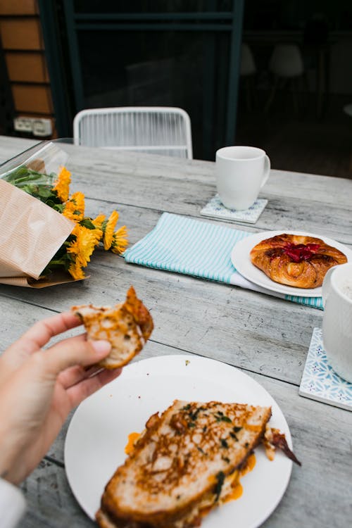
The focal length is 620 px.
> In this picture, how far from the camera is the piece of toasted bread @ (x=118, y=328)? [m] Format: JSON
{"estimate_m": 0.629}
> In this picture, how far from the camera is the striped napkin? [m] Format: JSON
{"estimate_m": 0.903}
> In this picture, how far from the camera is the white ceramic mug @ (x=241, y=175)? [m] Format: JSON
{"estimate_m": 0.996}
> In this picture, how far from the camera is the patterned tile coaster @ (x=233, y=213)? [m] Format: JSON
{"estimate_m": 1.024}
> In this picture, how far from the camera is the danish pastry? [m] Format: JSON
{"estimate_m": 0.819}
